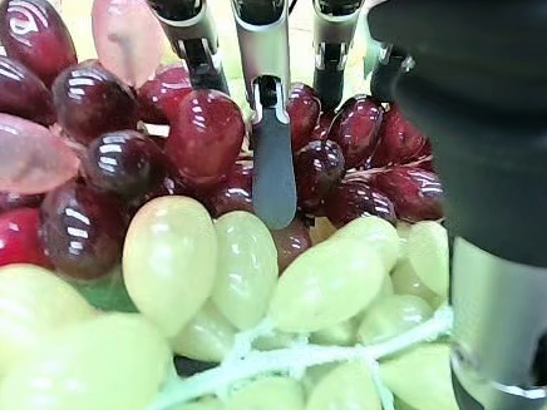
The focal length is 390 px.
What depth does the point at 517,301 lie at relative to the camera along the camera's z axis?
61 millimetres

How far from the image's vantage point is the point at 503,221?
56 millimetres

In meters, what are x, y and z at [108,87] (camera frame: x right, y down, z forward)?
(-0.055, -0.040, 0.144)

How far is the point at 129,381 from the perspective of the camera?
10.0 cm

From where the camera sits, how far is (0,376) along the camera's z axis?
0.106m

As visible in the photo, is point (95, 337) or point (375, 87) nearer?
point (95, 337)

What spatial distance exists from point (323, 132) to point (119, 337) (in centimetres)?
10.4

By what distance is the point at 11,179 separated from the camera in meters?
0.128

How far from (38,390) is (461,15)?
111 millimetres

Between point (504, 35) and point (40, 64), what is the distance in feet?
0.550

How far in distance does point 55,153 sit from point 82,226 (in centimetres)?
2.7

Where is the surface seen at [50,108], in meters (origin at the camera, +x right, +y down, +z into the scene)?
(-0.081, -0.035, 0.159)

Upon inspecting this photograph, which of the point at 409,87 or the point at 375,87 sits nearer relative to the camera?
the point at 409,87

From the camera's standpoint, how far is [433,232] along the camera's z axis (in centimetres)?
11.7

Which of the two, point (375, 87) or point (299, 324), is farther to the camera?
point (375, 87)

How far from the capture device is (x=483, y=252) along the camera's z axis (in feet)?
0.201

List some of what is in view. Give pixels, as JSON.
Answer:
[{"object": "red grapes", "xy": [205, 133]}, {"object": "green grapes", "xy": [292, 398]}]

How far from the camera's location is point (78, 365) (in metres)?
0.098
